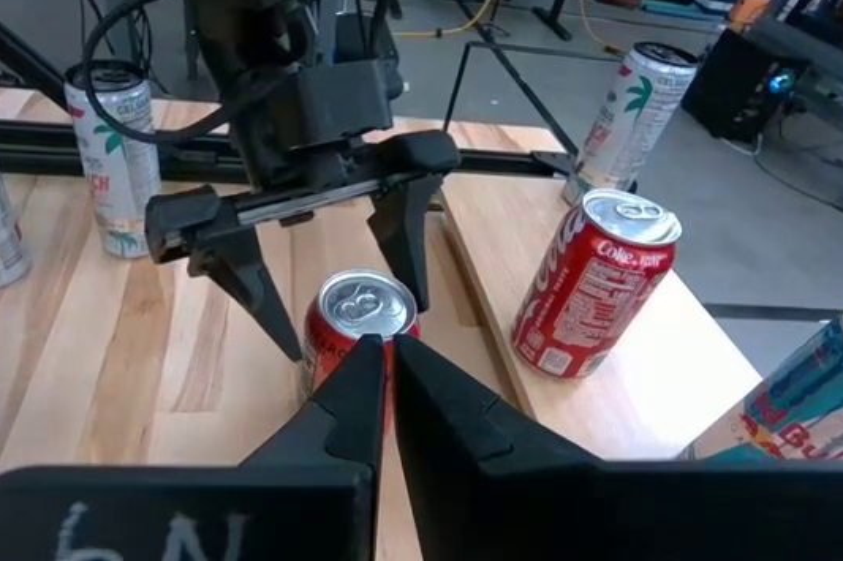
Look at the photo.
Give me the width of the red cola can near (609, 255), please.
About 0.062 m.

How long is the red cola can near (609, 255), measured along its longest visible side?
About 0.126 m.

Camera distance of the red cola can near (609, 255)?
About 0.285 m.

